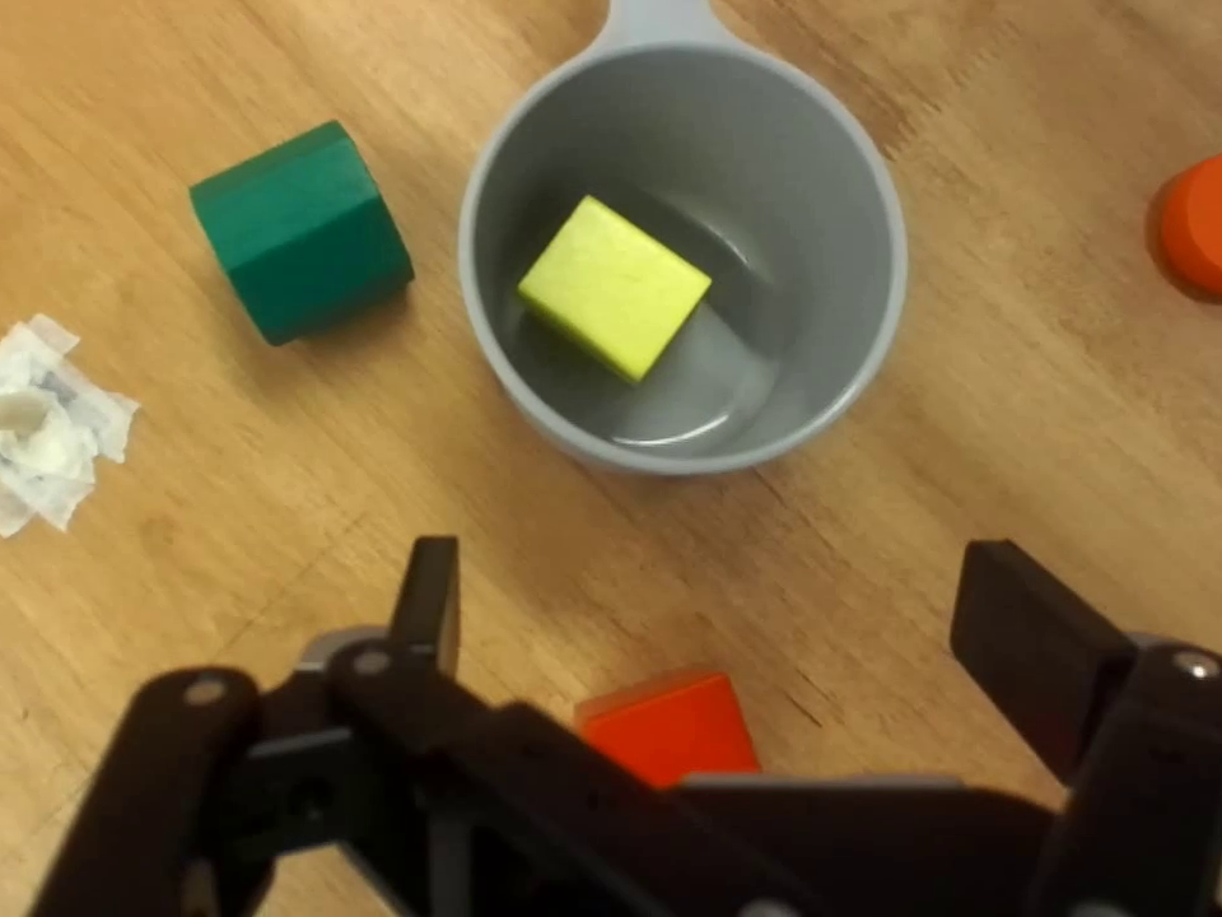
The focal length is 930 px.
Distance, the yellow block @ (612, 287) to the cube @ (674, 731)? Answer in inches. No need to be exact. 4
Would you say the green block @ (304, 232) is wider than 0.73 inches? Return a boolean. true
